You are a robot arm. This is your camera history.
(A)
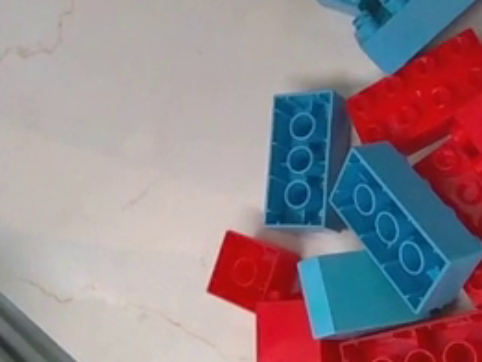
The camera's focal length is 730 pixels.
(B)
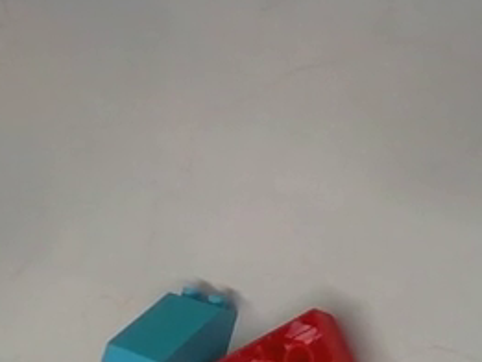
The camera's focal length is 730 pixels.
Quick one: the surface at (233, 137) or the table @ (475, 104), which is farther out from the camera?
the surface at (233, 137)
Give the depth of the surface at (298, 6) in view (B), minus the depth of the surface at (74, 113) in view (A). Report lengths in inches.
-2.8in
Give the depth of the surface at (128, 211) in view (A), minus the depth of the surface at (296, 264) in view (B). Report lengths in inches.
3.0in
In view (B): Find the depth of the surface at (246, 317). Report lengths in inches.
13.5in
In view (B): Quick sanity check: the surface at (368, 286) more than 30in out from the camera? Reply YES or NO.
NO
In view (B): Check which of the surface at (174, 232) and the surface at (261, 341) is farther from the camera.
the surface at (174, 232)
